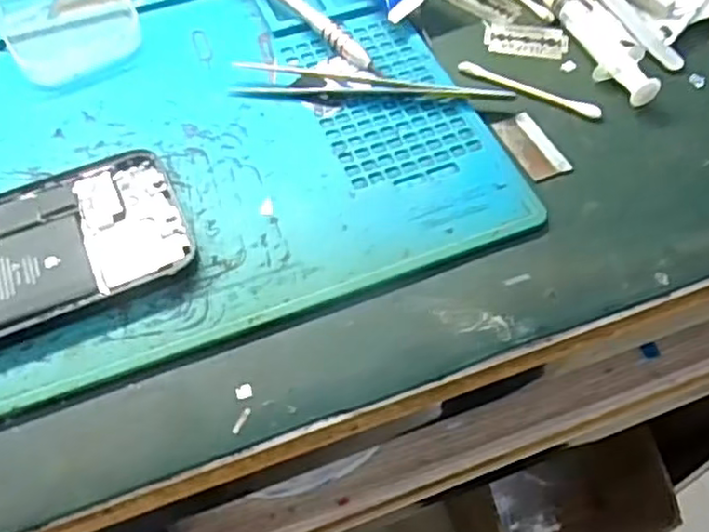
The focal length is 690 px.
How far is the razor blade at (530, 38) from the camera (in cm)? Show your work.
Edge pixels: (483, 37), (568, 44)
Real size across the line of sight ≈ 4.4 cm
Apparent size = √((568 - 483)² + (44 - 37)²) = 85 px
Distance = focal length · real size / apparent size = 690 · 4.4 / 85 = 35.7 cm
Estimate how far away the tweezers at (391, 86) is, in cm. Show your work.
Edge pixels: (237, 89), (516, 95)
Real size across the line of sight ≈ 13.5 cm
Apparent size = √((516 - 237)² + (95 - 89)²) = 279 px
Distance = focal length · real size / apparent size = 690 · 13.5 / 279 = 33.4 cm
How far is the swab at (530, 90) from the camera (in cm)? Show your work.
Edge pixels: (457, 66), (602, 115)
Real size across the line of sight ≈ 7.4 cm
Apparent size = √((602 - 457)² + (115 - 66)²) = 153 px
Distance = focal length · real size / apparent size = 690 · 7.4 / 153 = 33.4 cm
